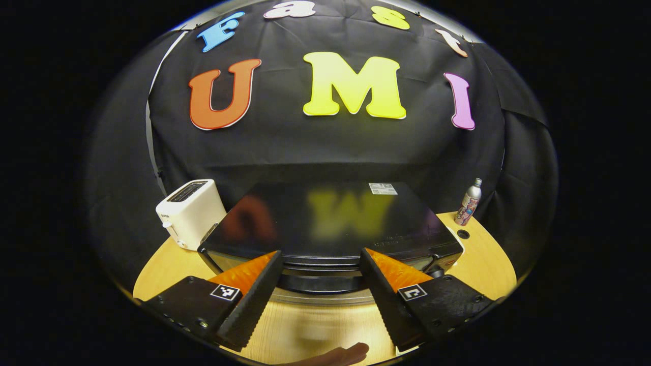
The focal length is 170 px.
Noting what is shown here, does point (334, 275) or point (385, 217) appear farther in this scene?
point (385, 217)

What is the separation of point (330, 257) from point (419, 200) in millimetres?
179

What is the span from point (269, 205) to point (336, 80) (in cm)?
44.3

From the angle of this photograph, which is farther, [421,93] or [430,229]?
[421,93]

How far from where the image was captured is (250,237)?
0.525ft

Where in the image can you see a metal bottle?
(469,202)

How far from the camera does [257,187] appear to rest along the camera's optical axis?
284mm

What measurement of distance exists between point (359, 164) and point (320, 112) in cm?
21.4

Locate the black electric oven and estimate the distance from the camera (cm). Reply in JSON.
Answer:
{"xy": [330, 223], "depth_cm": 18.6}

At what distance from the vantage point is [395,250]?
0.139 metres

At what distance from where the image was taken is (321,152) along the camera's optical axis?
47.0 centimetres

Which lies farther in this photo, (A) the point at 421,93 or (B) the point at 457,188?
(B) the point at 457,188

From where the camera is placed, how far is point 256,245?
5.85 inches

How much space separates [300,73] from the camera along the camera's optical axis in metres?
0.379

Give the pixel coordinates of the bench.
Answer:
(480, 264)

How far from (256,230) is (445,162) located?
0.640 metres

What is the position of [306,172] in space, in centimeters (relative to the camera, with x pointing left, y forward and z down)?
(5.3, 48.9, -4.9)

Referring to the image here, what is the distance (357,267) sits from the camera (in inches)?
5.16

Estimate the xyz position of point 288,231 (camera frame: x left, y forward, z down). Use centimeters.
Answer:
(4.0, 17.4, 5.7)

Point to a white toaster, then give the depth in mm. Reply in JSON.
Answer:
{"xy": [189, 212], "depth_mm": 281}

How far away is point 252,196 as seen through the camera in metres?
0.253
